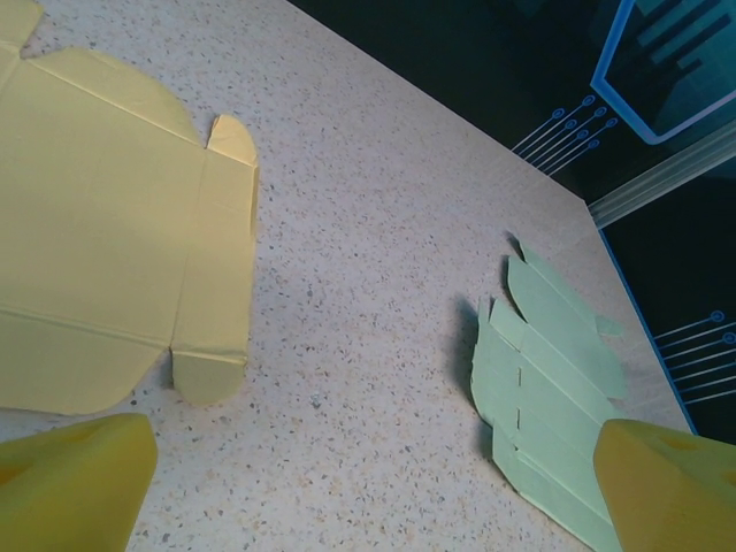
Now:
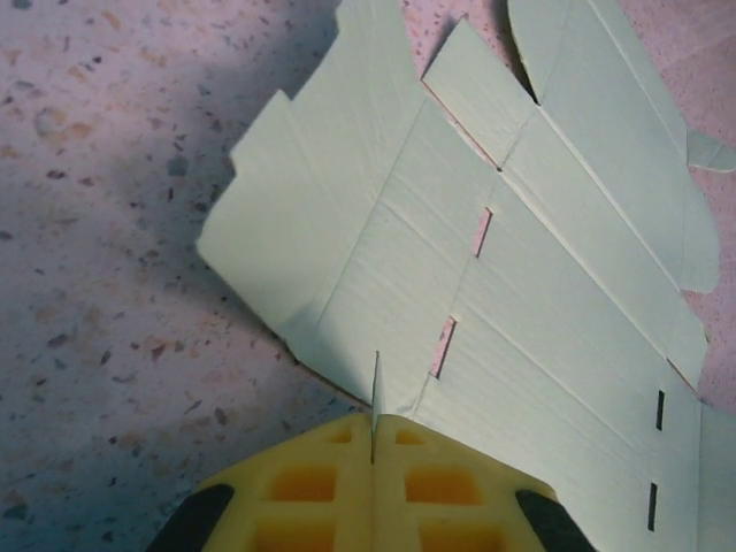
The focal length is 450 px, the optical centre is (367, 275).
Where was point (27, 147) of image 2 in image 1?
[274, 286]
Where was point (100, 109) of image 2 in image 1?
[290, 275]
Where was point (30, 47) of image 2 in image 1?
[274, 259]
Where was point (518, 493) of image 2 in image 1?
on the gripper
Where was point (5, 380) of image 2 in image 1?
[273, 347]
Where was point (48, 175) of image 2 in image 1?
[279, 293]
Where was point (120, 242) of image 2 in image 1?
[296, 314]
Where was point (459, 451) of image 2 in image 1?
on the gripper
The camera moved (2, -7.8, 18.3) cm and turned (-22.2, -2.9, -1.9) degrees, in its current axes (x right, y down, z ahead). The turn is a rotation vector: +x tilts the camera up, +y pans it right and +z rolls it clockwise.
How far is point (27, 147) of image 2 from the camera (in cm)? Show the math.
Same point in image 1: (274, 286)
Lens distortion: small
Corrected for the turn = (274, 286) rotated by (22.2, 2.9, 1.9) degrees = (295, 102)
Disparity in x = 295 - 27 = 268 px
Pixels from centre = 295 - 367 = -72 px
Depth = (focal length * move right - pixels from centre * move ahead) / disparity = (450 * 2 - (-72) * 18.3) / 268 = (900 - (-1317.6)) / 268 = 2217.6 / 268 = 8.3 cm
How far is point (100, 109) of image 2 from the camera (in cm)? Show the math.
Same point in image 1: (290, 275)
Lens distortion: small
Corrected for the turn = (290, 275) rotated by (22.2, 2.9, 1.9) degrees = (311, 90)
Disparity in x = 311 - 100 = 211 px
Pixels from centre = 311 - 367 = -56 px
Depth = (focal length * move right - pixels from centre * move ahead) / disparity = (450 * 2 - (-56) * 18.3) / 211 = (900 - (-1024.8)) / 211 = 1924.8 / 211 = 9.1 cm
